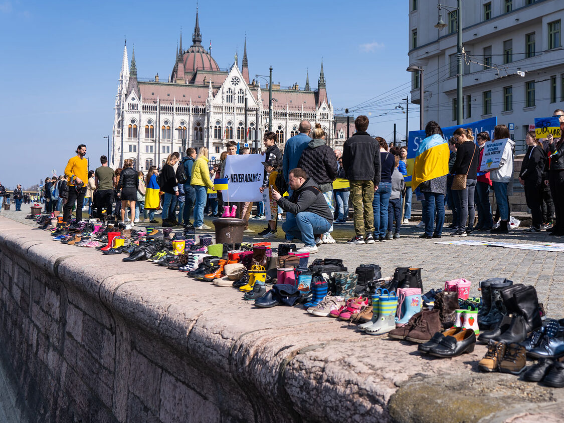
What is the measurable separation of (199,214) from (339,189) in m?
3.99

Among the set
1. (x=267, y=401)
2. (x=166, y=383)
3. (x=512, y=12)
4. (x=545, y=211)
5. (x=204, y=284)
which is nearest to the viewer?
(x=267, y=401)

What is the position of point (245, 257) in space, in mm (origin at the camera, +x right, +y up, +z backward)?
(-317, -401, -4910)

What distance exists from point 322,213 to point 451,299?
508 cm

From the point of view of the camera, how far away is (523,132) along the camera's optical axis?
133 ft

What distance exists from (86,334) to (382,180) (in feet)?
20.8

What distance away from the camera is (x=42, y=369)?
6446 millimetres

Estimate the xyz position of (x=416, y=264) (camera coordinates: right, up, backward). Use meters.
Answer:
(1.54, -0.60, -6.47)

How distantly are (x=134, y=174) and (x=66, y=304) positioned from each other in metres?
8.84

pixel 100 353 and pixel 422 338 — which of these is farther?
pixel 100 353

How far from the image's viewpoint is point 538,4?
3857 centimetres

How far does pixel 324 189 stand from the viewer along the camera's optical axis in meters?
9.34

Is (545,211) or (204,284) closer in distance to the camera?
(204,284)

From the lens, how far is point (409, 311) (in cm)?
286

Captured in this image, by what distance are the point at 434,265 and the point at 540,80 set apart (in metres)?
38.0

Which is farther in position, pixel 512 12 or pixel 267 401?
pixel 512 12

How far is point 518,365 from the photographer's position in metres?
2.00

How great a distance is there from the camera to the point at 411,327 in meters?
2.52

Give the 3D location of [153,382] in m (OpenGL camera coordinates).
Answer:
(-0.81, -1.08, -3.56)

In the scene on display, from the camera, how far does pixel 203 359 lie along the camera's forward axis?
2.76 m

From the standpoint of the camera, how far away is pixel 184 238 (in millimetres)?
6577

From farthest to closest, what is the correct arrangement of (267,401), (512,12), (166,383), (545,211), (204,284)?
(512,12)
(545,211)
(204,284)
(166,383)
(267,401)

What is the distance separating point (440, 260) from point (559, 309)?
3.14 meters
